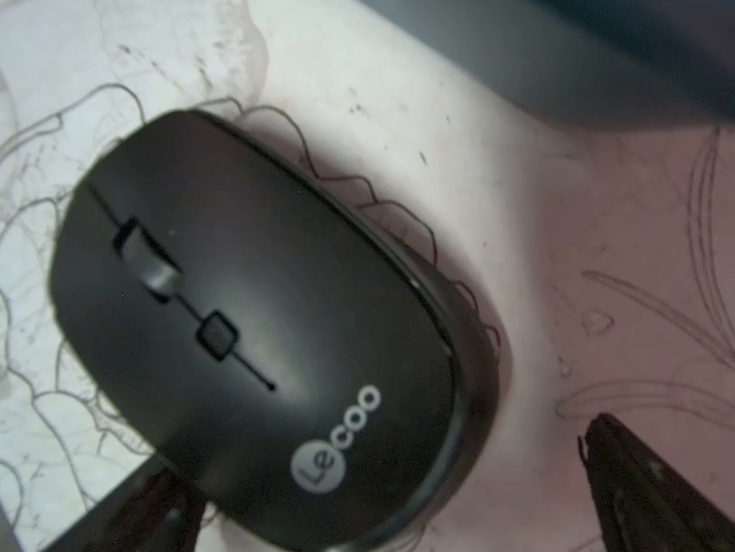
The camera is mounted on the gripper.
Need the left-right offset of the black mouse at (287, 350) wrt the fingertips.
left by 20mm
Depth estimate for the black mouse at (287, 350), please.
66mm
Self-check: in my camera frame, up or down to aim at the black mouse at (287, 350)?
up
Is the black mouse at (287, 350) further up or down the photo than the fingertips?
up
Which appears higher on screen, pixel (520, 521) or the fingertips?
the fingertips
